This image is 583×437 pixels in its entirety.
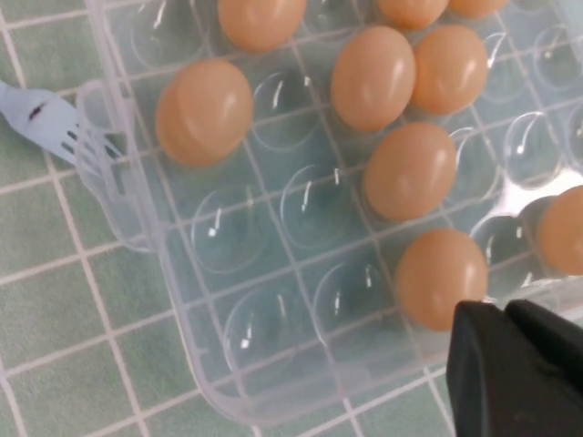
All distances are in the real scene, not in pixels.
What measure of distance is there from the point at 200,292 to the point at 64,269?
66 mm

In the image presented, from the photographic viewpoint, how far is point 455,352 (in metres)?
0.115

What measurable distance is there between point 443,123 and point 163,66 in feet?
0.538

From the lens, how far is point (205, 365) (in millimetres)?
272

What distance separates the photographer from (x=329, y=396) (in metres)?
0.282

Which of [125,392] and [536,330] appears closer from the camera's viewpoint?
[536,330]

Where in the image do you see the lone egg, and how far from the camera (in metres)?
(202, 112), 0.262 metres

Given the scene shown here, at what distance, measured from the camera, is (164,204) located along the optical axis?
0.285 metres

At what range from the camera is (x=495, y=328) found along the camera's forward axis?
100 mm

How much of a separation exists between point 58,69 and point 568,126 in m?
0.302

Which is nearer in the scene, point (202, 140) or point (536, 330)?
point (536, 330)

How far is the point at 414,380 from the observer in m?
0.296

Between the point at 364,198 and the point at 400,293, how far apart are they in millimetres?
56

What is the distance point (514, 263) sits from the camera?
32.3 cm

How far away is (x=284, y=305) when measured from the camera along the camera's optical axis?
0.286 meters

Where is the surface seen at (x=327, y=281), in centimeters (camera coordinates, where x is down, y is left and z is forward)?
(3.1, -1.8, 29.3)

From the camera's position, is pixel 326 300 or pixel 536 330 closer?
pixel 536 330

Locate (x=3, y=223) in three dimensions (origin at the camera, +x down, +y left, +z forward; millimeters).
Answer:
(0, 139, 268)
